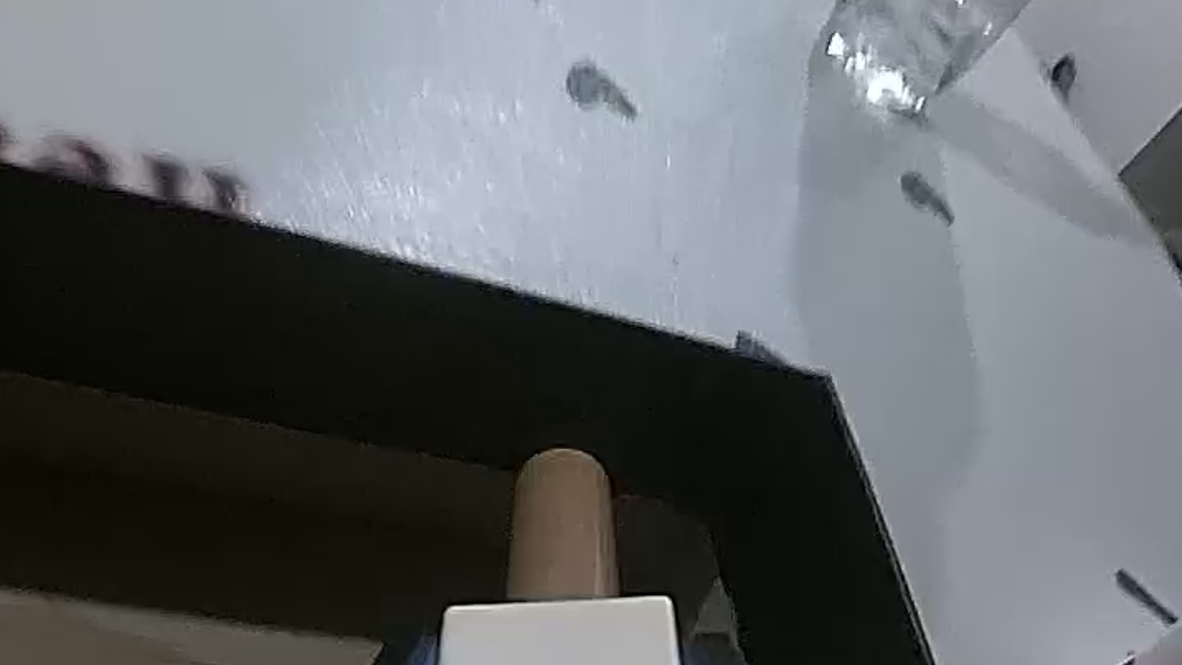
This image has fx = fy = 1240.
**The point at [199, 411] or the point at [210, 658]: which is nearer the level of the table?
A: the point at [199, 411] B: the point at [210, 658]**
B: the point at [210, 658]

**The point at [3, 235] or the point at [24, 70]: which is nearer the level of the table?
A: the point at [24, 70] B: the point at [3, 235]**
A: the point at [24, 70]

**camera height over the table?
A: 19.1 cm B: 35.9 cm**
A: 19.1 cm

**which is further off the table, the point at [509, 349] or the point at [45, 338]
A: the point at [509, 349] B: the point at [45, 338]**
A: the point at [509, 349]

